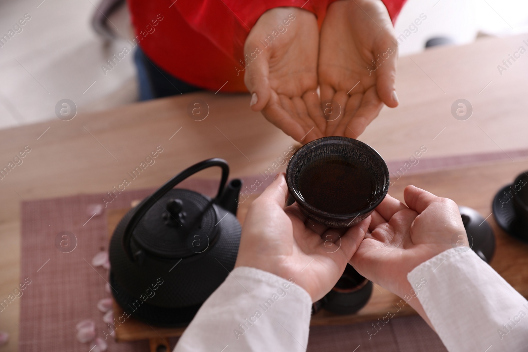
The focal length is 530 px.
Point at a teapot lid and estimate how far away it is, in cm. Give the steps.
Location: (177, 225)
Opposite edges: (135, 241), (216, 210)
Span in the image = sqrt((216 - 135)^2 + (241 - 210)^2) = 87 px
Real span: about 9.1 cm
Distance from the camera = focal length * real span / span in the image = 530 * 9.1 / 87 = 55.4 cm
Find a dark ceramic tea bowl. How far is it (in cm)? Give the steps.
Location: (337, 187)
Opposite edges: (286, 168), (387, 190)
Span in the image = sqrt((387 - 286)^2 + (190 - 168)^2) = 103 px
Real span: about 9.9 cm
Distance from the camera = focal length * real span / span in the image = 530 * 9.9 / 103 = 50.9 cm
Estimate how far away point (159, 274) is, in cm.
55.0
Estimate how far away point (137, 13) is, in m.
0.79
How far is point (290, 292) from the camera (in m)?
0.48
